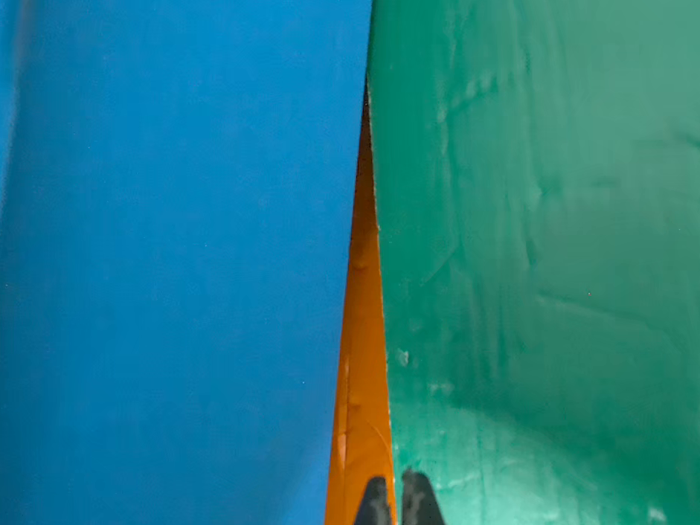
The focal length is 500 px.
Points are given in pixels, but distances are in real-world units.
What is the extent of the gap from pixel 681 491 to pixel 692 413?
1.5 cm

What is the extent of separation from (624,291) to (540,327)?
0.019m

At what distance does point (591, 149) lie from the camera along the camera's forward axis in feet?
0.328

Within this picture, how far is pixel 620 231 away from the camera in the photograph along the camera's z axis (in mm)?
98

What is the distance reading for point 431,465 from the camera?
12.9cm

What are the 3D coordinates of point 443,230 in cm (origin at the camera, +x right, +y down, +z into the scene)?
(2.4, -0.8, 12.4)

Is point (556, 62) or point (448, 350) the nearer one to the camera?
point (556, 62)

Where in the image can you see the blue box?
(96,168)

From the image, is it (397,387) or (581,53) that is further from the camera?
(397,387)

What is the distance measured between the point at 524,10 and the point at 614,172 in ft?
0.133

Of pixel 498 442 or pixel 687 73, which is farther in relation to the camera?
pixel 498 442

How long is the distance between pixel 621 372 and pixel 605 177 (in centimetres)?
3.8

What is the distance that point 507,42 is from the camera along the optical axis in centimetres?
10.9

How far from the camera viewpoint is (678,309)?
0.302 feet

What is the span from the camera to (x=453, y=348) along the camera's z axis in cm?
12.4

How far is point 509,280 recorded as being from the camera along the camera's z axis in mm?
112

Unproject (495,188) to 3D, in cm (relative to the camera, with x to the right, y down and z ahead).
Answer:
(3.4, -1.6, 11.3)

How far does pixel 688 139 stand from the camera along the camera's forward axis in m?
0.090
